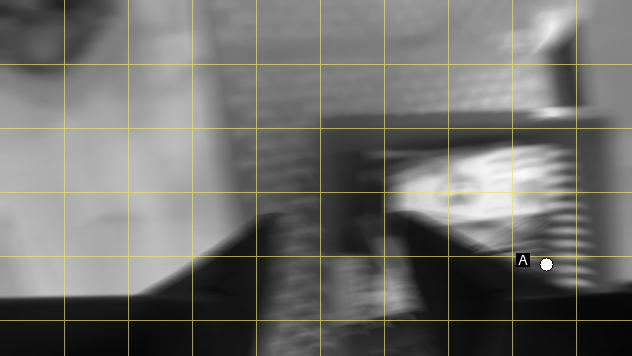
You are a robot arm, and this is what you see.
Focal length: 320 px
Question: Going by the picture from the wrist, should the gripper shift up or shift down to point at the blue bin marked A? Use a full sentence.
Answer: Per the wrist feed, pointing the jaws at the blue bin marked A needs a move down.

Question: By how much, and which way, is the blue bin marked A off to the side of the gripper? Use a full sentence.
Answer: Compared with the fingertips, the blue bin marked A sits off to the side by 0.119m to the right.

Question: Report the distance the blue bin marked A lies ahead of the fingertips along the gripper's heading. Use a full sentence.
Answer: The remaining forward travel before the fingers are even with the blue bin marked A is 0.053m.

